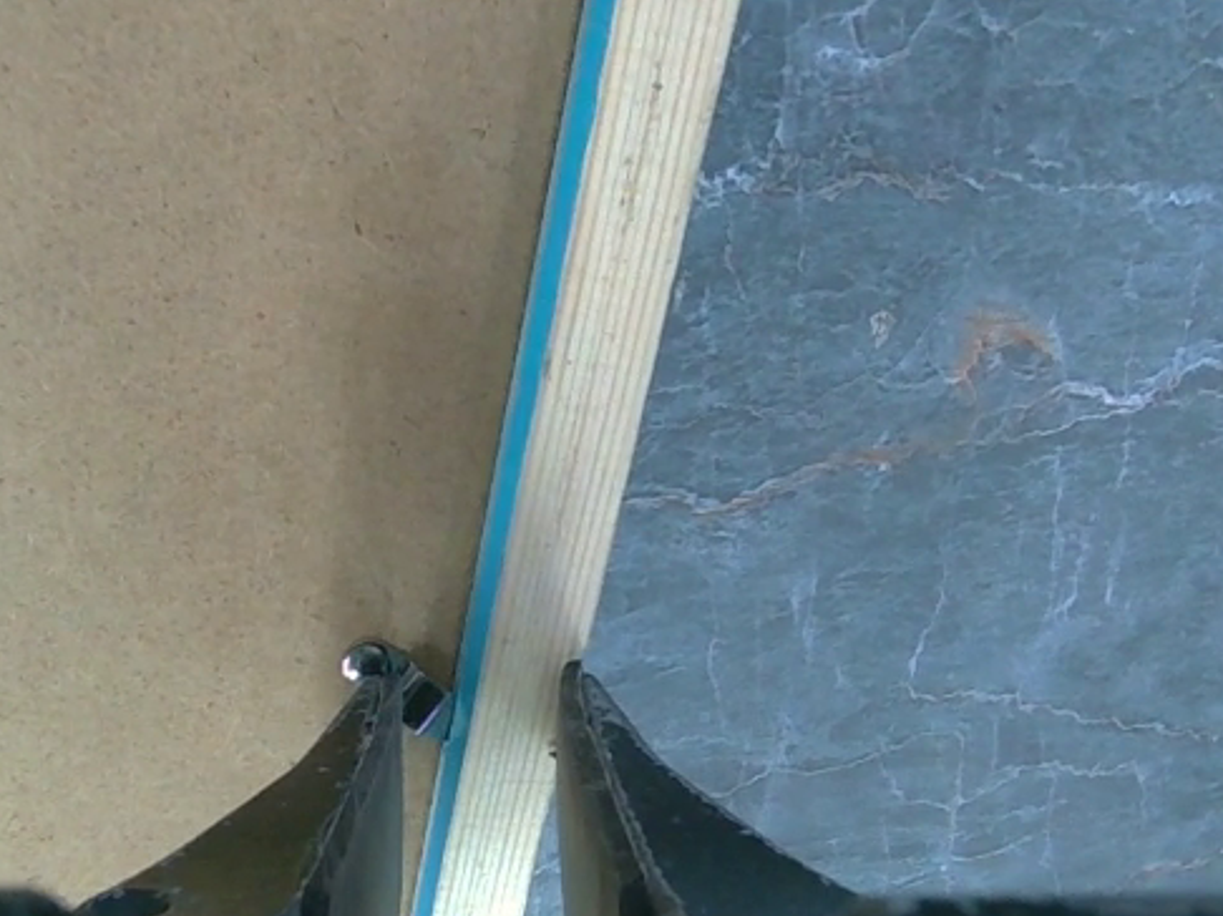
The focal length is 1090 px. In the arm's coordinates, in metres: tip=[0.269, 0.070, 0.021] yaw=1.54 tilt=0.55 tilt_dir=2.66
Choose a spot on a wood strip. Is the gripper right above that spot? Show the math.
Wood strip: at (668, 117)
Spot straight below the gripper: (468, 669)
Gap right in the image ≈ 0.025 m
Gap up in the image ≈ 0.074 m
Image right, in the arm's axes = (cos(yaw), sin(yaw)) = (cos(1.54), sin(1.54)) = (0.031, 1.000)
Image up, in the arm's axes = (-sin(yaw), cos(yaw)) = (-1.000, 0.031)
Move = gap right × image right + gap up × image up = 0.025 × (0.031, 1.000) + 0.074 × (-1.000, 0.031) = (-0.073, 0.027) m
New position = tip + move = (0.269, 0.070) + (-0.073, 0.027) = (0.196, 0.097) m
Length of the move = √((-0.073)² + 0.027²) = 0.078 m
Lined up (within 0.02 m)? 0.078 ≥ 0.02, so no
